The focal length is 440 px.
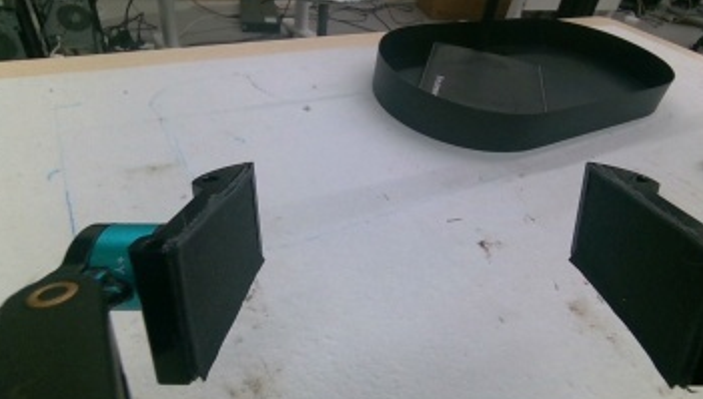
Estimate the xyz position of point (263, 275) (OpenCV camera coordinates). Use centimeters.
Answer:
(-3.8, 3.3, 19.3)

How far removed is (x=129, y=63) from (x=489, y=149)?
0.27 metres

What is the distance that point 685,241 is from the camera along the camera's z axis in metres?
0.07

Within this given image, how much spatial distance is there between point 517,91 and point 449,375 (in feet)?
0.80

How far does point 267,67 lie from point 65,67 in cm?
14.0

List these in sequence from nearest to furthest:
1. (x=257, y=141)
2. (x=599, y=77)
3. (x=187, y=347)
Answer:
1. (x=187, y=347)
2. (x=257, y=141)
3. (x=599, y=77)

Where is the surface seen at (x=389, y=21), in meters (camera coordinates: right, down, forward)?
(0.221, -1.027, 2.455)

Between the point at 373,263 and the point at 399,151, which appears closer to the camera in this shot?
the point at 373,263

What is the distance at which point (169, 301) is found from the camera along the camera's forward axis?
72 millimetres

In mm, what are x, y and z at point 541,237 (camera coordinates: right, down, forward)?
(103, 21, 229)

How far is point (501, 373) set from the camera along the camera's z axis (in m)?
0.17

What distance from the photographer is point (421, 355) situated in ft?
0.56

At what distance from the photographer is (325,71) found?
1.171ft

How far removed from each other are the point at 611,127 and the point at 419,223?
0.718 ft

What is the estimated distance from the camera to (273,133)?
0.913ft

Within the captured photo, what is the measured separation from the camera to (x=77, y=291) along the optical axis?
0.215 feet

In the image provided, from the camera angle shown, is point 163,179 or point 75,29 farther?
point 75,29

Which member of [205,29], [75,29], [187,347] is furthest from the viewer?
[205,29]

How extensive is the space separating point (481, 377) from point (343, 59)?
29.4 cm

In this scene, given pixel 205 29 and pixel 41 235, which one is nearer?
pixel 41 235

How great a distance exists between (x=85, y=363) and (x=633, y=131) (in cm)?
39.5

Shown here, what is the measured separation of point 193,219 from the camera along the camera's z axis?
0.08 meters

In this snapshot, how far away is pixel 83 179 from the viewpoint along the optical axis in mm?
228
